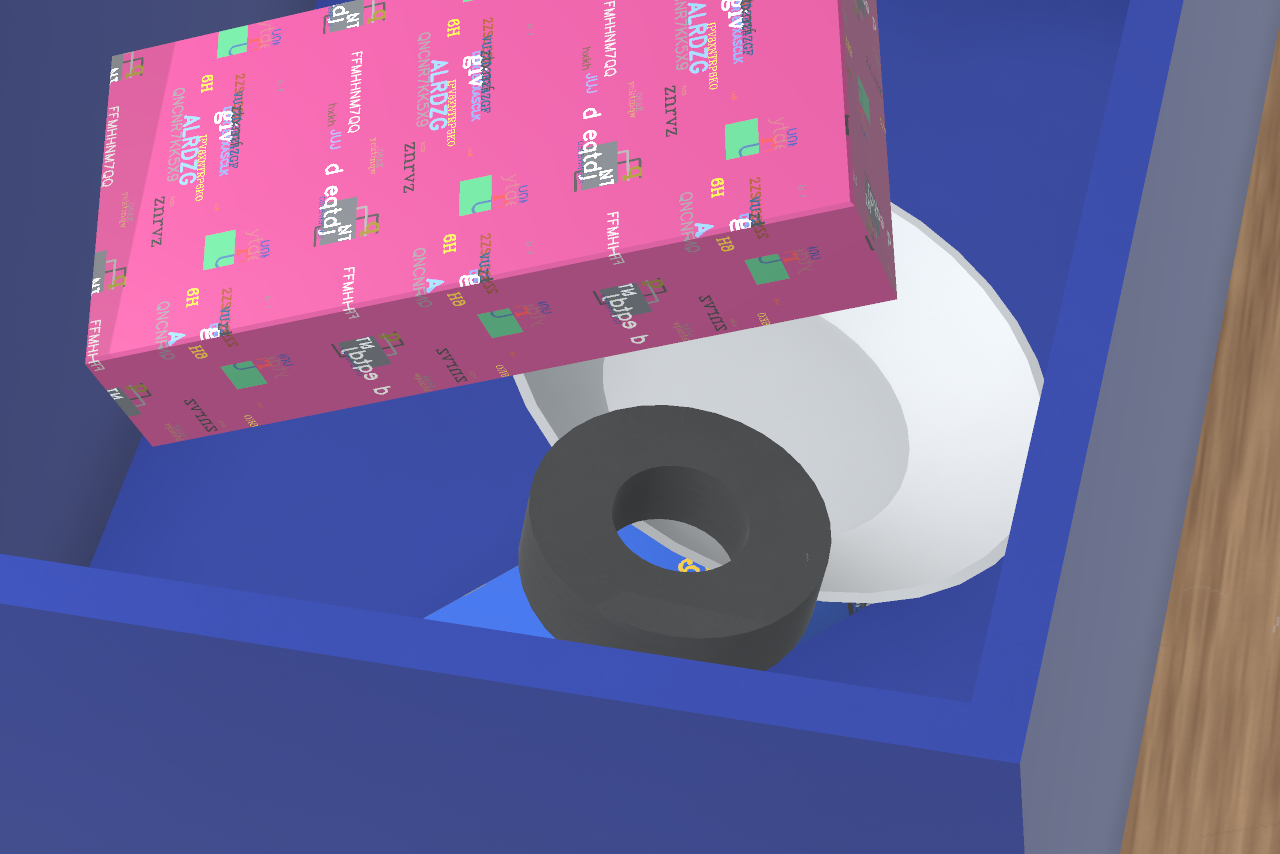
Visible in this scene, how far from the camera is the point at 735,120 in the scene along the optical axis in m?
0.73

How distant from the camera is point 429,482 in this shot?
3.106ft

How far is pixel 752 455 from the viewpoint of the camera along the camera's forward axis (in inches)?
31.67

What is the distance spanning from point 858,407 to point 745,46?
16.8cm

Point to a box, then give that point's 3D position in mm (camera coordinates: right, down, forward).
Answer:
(475, 196), at (-36, -50, 744)

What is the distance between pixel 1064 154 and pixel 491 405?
18.1 cm

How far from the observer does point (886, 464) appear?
0.88 meters

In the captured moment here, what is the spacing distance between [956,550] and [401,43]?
19.0 cm

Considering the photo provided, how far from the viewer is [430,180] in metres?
0.75

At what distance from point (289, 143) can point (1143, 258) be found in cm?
19.2

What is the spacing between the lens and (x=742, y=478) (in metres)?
0.80

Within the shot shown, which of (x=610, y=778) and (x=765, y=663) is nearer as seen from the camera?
(x=610, y=778)

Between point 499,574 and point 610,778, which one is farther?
point 499,574

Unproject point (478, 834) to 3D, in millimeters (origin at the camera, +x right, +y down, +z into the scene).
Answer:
(-33, 83, 702)

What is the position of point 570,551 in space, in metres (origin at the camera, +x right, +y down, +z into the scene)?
(-0.016, 0.028, 0.776)

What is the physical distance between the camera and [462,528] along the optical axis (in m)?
0.94

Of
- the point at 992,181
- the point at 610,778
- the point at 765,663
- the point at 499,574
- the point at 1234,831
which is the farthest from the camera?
the point at 992,181

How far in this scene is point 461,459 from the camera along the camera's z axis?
37.40 inches
